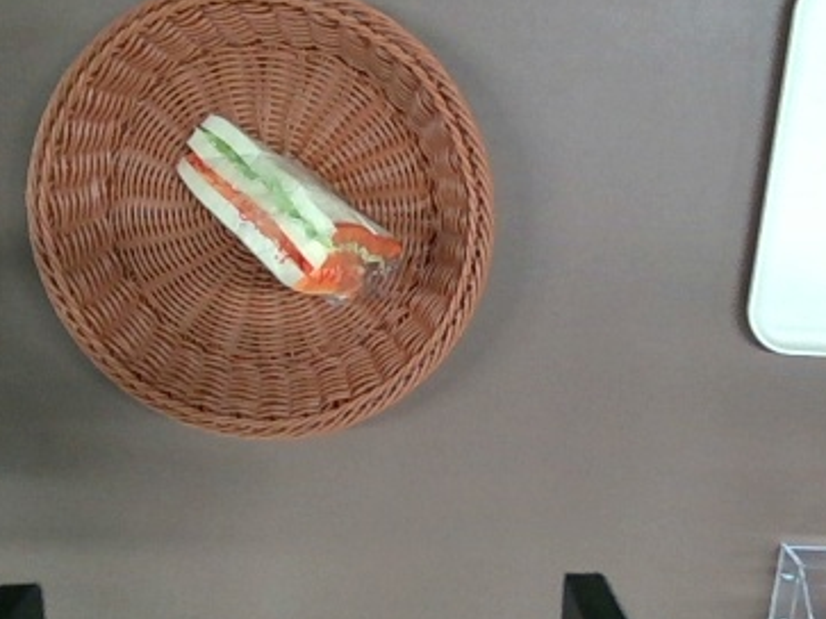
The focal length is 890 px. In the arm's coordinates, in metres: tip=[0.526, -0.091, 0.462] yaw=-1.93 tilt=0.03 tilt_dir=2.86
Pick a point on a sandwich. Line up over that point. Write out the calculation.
Sandwich: at (301, 230)
Spot straight below the gripper: (403, 243)
Gap right in the image ≈ -0.055 m
Gap up in the image ≈ 0.022 m
Image right, in the arm's axes = (cos(yaw), sin(yaw)) = (cos(-1.93), sin(-1.93)) = (-0.352, -0.936)
Image up, in the arm's axes = (-sin(yaw), cos(yaw)) = (0.936, -0.352)
Move = gap right × image right + gap up × image up = -0.055 × (-0.352, -0.936) + 0.022 × (0.936, -0.352) = (0.040, 0.044) m
Target = tip + move = (0.526, -0.091) + (0.040, 0.044) = (0.566, -0.047) m
Length of the move = √(0.040² + 0.044²) = 0.059 m
Lined up before the move (within 0.02 m)? 0.059 ≥ 0.02, so no
